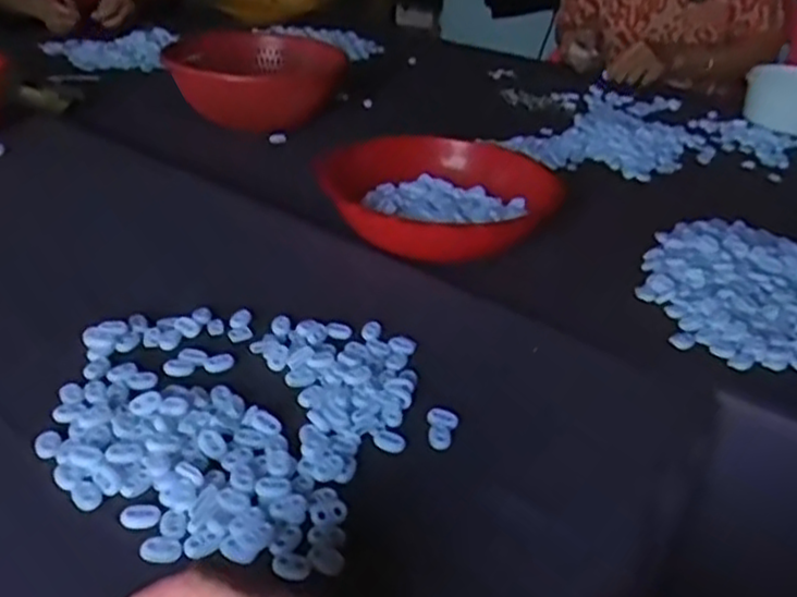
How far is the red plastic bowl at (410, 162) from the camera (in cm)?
82.8
